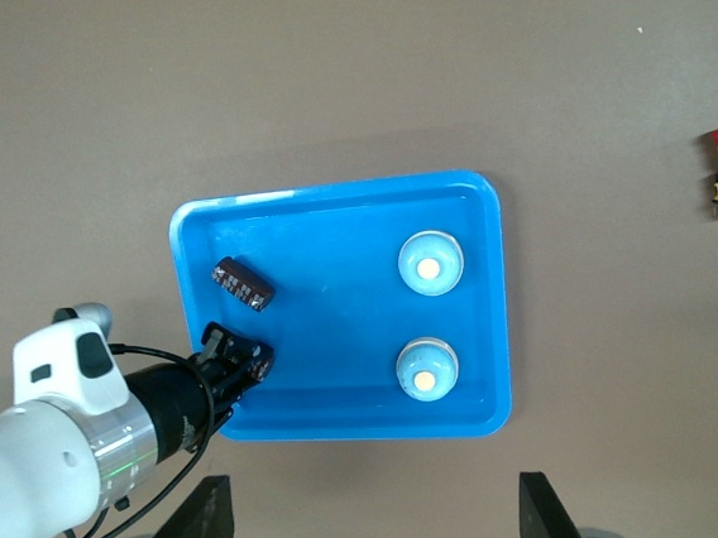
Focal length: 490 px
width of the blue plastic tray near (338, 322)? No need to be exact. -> 326 mm
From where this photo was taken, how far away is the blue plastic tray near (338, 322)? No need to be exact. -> 520 mm
